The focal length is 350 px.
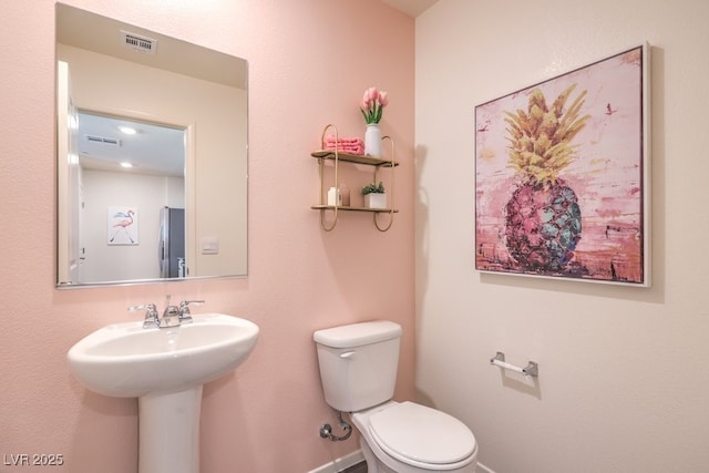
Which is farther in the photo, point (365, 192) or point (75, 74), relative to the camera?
point (365, 192)

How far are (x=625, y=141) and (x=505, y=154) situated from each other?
17.7 inches

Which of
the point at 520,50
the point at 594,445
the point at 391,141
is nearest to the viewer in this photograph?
the point at 594,445

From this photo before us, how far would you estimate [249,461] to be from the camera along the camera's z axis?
4.88 ft

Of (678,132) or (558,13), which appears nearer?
(678,132)

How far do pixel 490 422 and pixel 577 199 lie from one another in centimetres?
110

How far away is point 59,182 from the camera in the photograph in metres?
1.15

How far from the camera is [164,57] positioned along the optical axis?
53.2 inches

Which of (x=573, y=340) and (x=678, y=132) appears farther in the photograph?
(x=573, y=340)

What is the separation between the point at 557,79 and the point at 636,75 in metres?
0.27

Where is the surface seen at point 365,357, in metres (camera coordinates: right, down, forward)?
(0.05, 0.56, 1.60)

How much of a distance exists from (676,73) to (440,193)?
1.01 meters

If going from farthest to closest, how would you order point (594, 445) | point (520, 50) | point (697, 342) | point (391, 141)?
point (391, 141)
point (520, 50)
point (594, 445)
point (697, 342)

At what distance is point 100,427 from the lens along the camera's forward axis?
1.19m

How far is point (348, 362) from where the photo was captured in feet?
5.10

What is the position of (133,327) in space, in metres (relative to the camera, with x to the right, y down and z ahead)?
(-0.77, 0.31, 1.20)

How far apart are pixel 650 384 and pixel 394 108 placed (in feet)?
5.41

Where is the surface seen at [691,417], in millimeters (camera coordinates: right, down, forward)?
(1061, 568, 1088)

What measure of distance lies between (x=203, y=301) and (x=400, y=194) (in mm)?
1174

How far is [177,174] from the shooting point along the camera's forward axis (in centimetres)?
139

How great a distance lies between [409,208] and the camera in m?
2.03

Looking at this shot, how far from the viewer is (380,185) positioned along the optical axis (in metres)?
1.77

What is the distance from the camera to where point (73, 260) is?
1174mm
